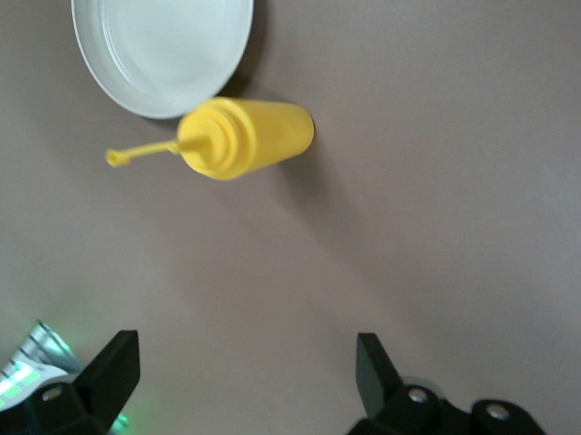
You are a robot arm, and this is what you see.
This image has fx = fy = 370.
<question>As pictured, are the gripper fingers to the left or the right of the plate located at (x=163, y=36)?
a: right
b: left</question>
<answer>a: right</answer>
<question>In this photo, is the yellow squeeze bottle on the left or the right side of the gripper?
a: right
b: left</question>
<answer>b: left</answer>
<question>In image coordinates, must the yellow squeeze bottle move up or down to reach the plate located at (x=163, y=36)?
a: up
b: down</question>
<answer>a: up</answer>
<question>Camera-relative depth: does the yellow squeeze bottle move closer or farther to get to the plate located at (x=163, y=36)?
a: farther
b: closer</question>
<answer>a: farther</answer>
